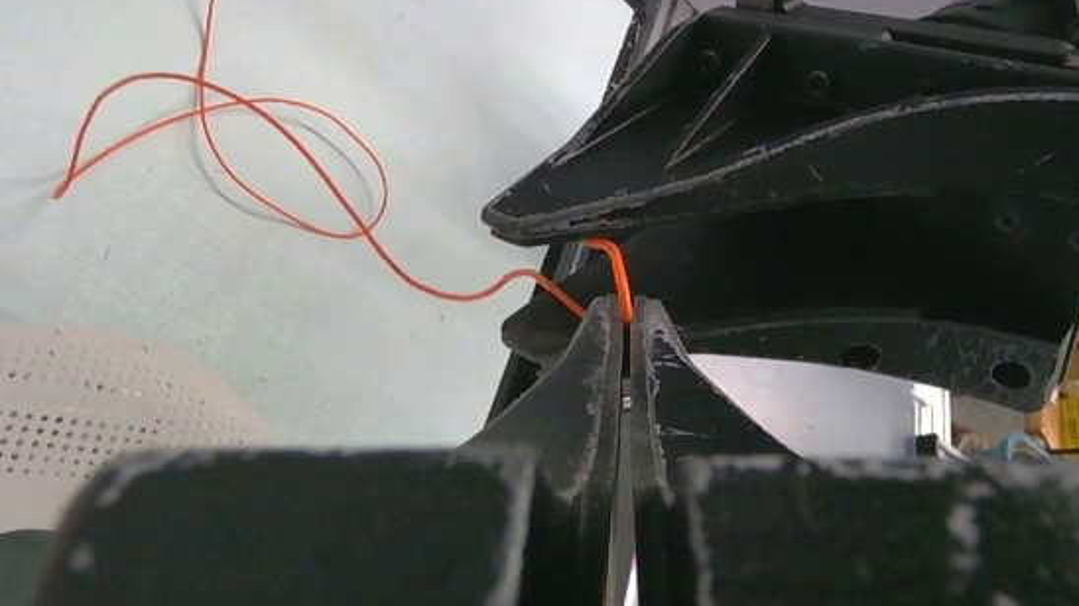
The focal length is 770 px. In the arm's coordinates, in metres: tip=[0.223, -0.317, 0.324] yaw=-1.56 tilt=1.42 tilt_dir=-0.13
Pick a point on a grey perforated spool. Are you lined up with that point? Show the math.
Grey perforated spool: at (89, 398)
Where the gripper would land if it went straight down: (536, 344)
Offset right in the picture ~ -0.050 m
Offset up in the picture ~ 0.022 m, ignoring height (the point only appears below the landing spot because of the viewpoint)
Picture right, in the arm's axes = (cos(yaw), sin(yaw)) = (cos(-1.56), sin(-1.56)) = (0.011, -1.000)
Picture up, in the arm's axes = (-sin(yaw), cos(yaw)) = (1.000, 0.011)
Move = offset right * picture right + offset up * picture up = -0.050 * (0.011, -1.000) + 0.022 * (1.000, 0.011) = (0.021, 0.050) m
New position = tip + move = (0.223, -0.317) + (0.021, 0.050) = (0.244, -0.267) m
Length of the move = sqrt(0.021**2 + 0.050**2) = 0.054 m
Lined up (within 0.02 m)? 0.054 >= 0.02, so no
